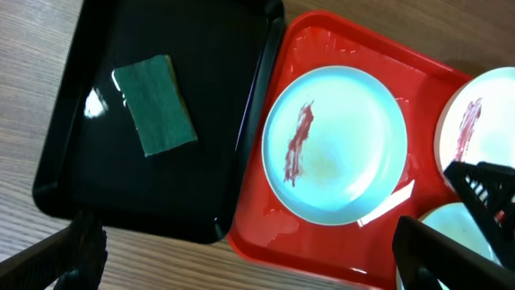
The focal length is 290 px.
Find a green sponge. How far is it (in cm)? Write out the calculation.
Position in the image: (145, 79)
Edge pixels: (140, 62), (169, 148)
Size in pixels = √((169 - 140)² + (148 - 62)²) = 91 px
Real size ≈ 8.9 cm
Distance = focal length × real size / size in pixels = 290 × 8.9 / 91 = 28.4 cm
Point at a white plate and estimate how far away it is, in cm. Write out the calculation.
Position in the image: (349, 145)
Edge pixels: (280, 199), (387, 91)
Size in pixels = √((387 - 280)² + (199 - 91)²) = 152 px
Real size ≈ 18.3 cm
Distance = focal length × real size / size in pixels = 290 × 18.3 / 152 = 34.9 cm
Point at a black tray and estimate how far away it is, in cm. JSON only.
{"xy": [193, 14], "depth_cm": 32.1}
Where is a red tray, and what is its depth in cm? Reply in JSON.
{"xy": [343, 253], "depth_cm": 36.6}
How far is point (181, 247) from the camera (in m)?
0.327
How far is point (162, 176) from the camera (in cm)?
31.7
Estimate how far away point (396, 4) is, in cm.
37.5
